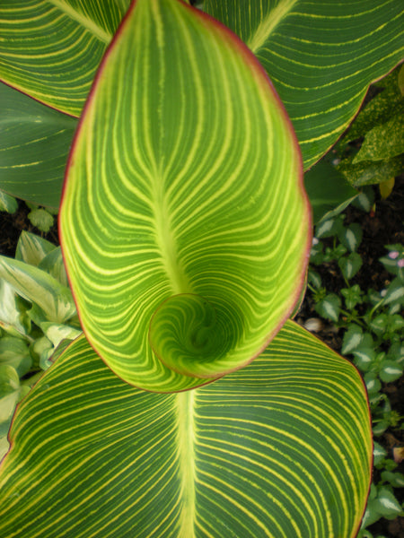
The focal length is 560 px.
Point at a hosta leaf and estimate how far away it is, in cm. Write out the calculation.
Location: (55, 265)
Opposite edges: (48, 253), (66, 286)
Span in pixels = √((66 - 48)² + (286 - 253)²) = 38 px
Physical span ≈ 3.3 cm
Depth = focal length · physical span / span in pixels = 560 · 3.3 / 38 = 48.6 cm
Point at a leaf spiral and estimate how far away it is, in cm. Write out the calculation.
Location: (194, 335)
Opposite edges: (151, 321), (234, 346)
Span in pixels = √((234 - 151)² + (346 - 321)²) = 87 px
Physical span ≈ 5.0 cm
Depth = focal length · physical span / span in pixels = 560 · 5.0 / 87 = 32.2 cm
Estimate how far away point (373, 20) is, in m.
0.32
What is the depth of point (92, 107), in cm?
22.0
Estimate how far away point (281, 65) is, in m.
0.34
